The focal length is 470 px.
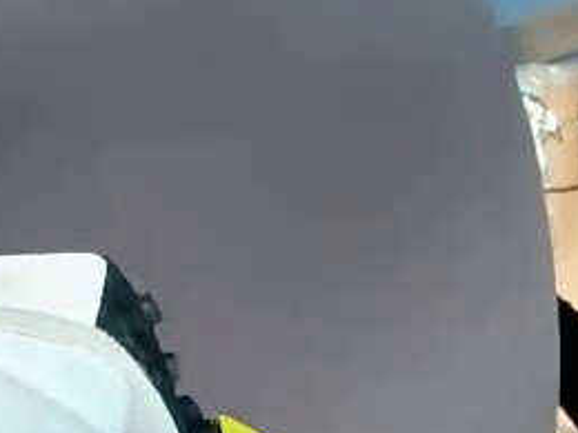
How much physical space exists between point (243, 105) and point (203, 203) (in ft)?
0.288

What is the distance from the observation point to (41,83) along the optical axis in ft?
1.054

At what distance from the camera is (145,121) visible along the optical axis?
1.159 feet

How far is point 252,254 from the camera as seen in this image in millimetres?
390

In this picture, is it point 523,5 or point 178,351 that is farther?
point 523,5

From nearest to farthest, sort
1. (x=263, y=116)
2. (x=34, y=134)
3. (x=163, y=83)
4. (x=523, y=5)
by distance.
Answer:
(x=34, y=134) < (x=163, y=83) < (x=263, y=116) < (x=523, y=5)

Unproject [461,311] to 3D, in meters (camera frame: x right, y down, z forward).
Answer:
(0.190, 0.098, 0.479)

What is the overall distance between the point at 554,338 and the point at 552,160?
1.309 metres

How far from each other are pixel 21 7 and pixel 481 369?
59.1 cm

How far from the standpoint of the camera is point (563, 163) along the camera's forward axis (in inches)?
64.61

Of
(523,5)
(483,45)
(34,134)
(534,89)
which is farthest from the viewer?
(534,89)

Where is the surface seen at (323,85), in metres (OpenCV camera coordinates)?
(0.034, -0.115, 0.407)

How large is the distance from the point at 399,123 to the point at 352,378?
0.245 m

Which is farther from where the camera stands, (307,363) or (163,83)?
(307,363)

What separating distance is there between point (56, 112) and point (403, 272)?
34.1 cm

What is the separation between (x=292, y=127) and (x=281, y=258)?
4.39 inches

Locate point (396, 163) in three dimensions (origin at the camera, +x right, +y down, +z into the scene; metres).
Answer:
(0.103, -0.050, 0.438)

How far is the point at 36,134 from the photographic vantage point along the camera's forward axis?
32.2 centimetres

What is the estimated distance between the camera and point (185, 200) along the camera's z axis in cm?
36.8

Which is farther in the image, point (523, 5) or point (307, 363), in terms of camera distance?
point (523, 5)

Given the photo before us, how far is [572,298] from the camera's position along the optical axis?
5.620 feet

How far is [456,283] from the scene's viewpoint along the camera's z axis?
474 mm

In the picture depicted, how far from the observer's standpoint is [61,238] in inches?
13.12
